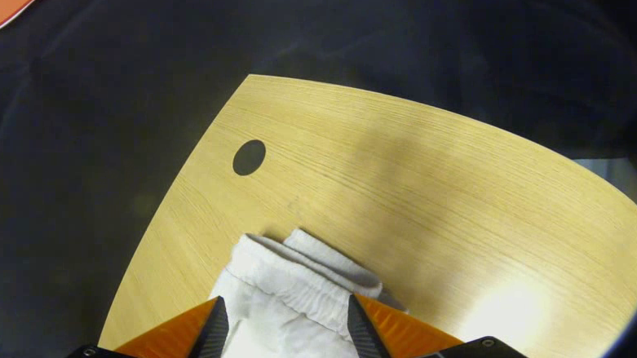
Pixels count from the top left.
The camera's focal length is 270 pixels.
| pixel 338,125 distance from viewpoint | 13.0in |
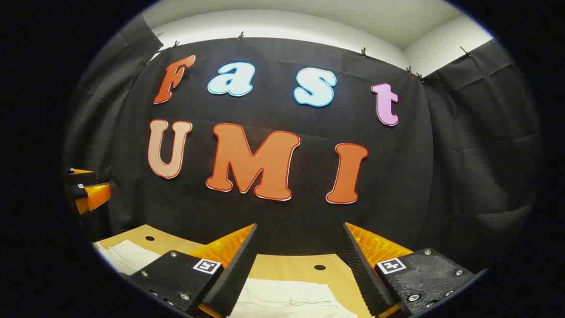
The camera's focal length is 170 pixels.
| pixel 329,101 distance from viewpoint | 29.0in |
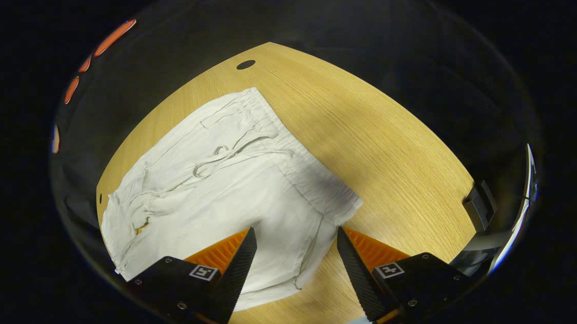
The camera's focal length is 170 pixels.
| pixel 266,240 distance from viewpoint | 6.0in |
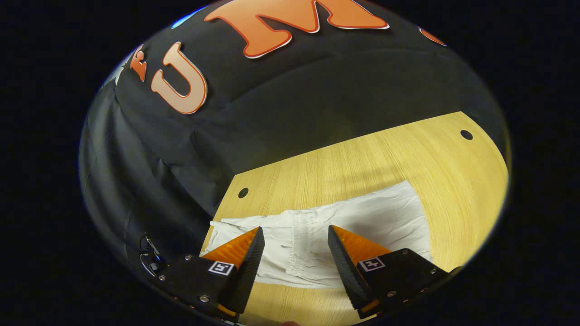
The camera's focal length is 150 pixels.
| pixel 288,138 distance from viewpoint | 18.9in |
